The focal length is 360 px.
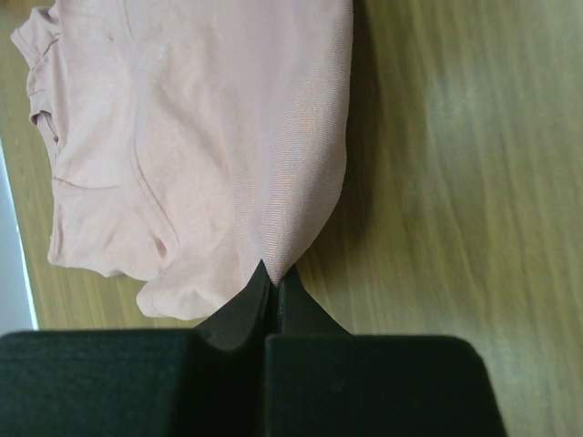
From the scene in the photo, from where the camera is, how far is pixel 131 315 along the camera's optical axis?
1.122 ft

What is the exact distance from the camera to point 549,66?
5.13 inches

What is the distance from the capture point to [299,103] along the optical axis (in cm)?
13.5

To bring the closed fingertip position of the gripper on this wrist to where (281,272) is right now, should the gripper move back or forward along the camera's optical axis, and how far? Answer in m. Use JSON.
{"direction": "back", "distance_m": 0.027}

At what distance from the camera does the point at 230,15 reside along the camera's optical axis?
0.210 metres

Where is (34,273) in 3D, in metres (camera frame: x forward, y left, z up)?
(0.495, 0.365, -0.071)

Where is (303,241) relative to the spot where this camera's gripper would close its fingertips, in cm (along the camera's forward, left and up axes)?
(-1.7, -1.0, 1.2)

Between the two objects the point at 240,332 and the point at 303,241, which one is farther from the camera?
the point at 303,241

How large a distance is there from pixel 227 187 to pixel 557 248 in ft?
0.566

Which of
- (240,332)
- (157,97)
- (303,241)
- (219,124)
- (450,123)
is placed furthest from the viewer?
(157,97)

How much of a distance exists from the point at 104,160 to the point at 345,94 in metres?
0.253

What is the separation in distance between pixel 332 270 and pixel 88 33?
296mm

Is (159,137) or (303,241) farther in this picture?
(159,137)

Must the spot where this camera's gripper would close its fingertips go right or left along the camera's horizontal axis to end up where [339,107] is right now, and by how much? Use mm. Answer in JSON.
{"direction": "right", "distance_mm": 24}

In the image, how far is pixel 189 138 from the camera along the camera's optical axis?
9.47 inches

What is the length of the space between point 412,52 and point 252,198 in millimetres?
109

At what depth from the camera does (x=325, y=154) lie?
0.133m

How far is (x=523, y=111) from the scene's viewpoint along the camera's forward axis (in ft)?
0.449

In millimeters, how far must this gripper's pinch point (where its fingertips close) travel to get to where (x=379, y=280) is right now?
61

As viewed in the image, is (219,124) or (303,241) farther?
(219,124)

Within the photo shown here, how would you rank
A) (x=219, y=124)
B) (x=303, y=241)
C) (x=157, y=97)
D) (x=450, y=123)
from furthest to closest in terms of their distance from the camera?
(x=157, y=97) > (x=219, y=124) > (x=450, y=123) > (x=303, y=241)

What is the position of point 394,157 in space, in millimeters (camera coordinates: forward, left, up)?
(169, -48, 31)

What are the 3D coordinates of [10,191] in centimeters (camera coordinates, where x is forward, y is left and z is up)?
(52.2, 42.0, 4.6)

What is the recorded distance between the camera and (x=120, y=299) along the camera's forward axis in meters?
0.351

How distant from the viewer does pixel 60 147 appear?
0.350 meters

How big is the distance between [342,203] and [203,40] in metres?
0.139

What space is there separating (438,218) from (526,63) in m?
0.069
